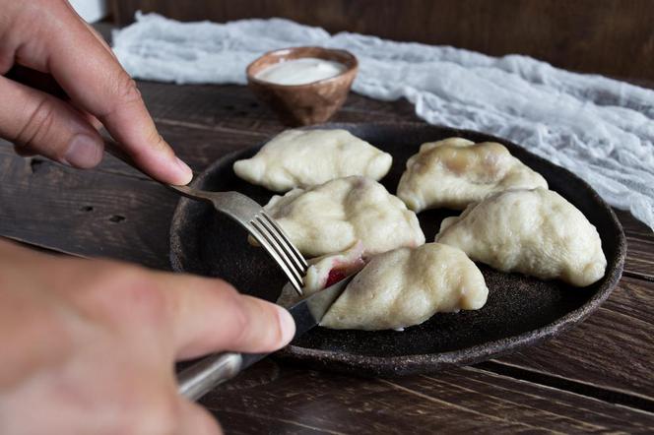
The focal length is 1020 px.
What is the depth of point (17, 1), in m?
0.564
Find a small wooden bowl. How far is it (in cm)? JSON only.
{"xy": [307, 93], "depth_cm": 76.4}
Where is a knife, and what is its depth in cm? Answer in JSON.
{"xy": [238, 362], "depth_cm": 44.7}
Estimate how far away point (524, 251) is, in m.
0.575
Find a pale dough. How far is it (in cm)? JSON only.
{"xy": [407, 288], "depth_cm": 54.5}
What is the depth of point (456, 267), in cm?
54.6
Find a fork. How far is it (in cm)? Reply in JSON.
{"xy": [242, 217], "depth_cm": 57.4}
